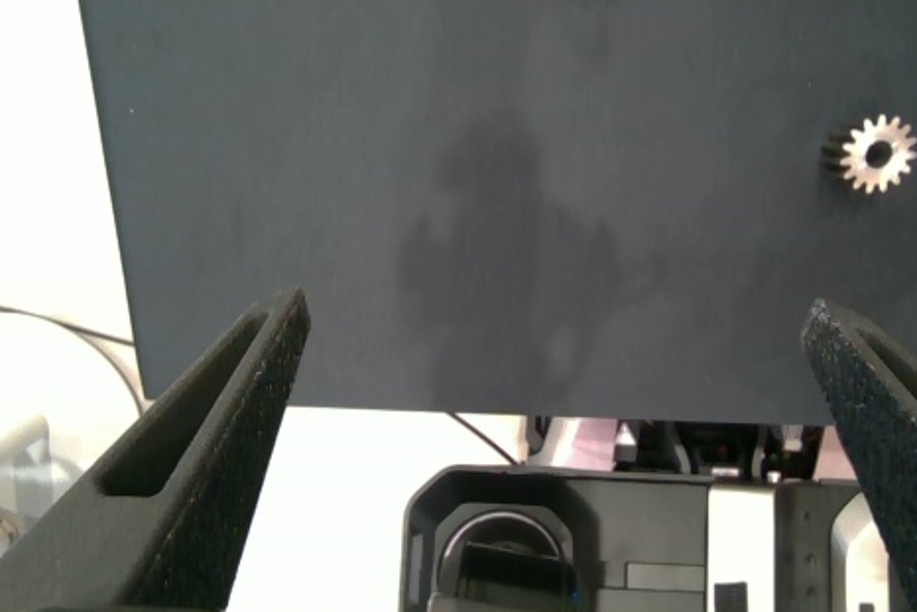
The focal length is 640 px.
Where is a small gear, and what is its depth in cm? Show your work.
Location: (868, 154)
Endpoints: (860, 128), (887, 185)
Apparent size = √((887 − 860)² + (185 − 128)²) = 63 px
Actual size ≈ 3.6 cm
Depth = focal length × actual size / apparent size = 640 × 3.6 / 63 = 36.6 cm
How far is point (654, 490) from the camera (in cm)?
49.3
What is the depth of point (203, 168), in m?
0.383
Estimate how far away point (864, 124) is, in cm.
35.1
